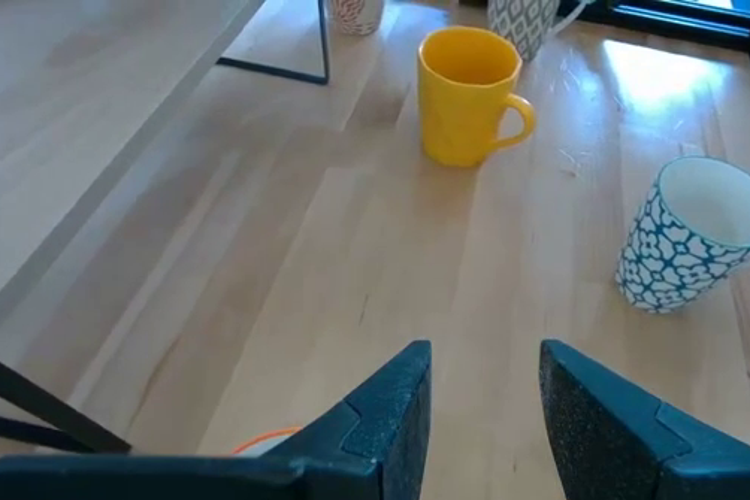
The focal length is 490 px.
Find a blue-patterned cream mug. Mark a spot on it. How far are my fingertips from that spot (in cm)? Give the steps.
Where the fingertips would meet: pixel (483, 358), depth ≈ 11.0 cm
Blue-patterned cream mug: pixel (711, 218), depth ≈ 36.0 cm
Forward = object depth − fingertip depth = 36.0 − 11.0 = 25.0 cm
Right of the fingertips ≈ 19.4 cm
Down from the fingertips ≈ -6.0 cm
Distance = √(forward² + right² + down²) = √(25.0² + 19.4² + (-6.0)²) = 32.2 cm
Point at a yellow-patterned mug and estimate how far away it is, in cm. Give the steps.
Pixel: (469, 60)
Opposite edges: (476, 29), (476, 163)
Apparent size = 163 − 29 = 134 px
True size ≈ 12.2 cm
Distance = focal length × true size ÷ apparent size = 490 × 12.2 ÷ 134 = 44.6 cm
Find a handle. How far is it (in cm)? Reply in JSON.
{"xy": [516, 102], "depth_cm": 42.9}
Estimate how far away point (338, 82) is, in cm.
52.9
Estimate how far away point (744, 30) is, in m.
0.661
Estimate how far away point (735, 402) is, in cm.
36.0
